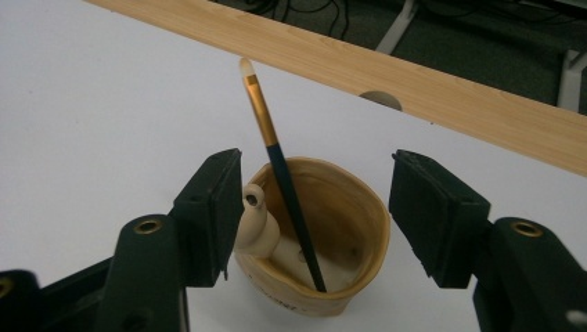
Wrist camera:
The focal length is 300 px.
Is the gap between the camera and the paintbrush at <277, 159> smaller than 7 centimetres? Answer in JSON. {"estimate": false}
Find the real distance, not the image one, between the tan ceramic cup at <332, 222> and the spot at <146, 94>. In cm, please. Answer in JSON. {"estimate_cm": 22.8}
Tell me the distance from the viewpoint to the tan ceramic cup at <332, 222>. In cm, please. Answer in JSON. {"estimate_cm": 20.1}
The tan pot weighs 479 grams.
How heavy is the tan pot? 479 grams
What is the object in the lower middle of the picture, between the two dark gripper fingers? It is a tan, round pot or cup.
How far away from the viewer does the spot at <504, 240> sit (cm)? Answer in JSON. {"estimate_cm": 6.5}
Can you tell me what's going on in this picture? A dark gripper is positioned around a tan pot holding a paintbrush on a white tabletop with a wooden edge.
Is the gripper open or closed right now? The gripper is open, with its two fingers spread apart.
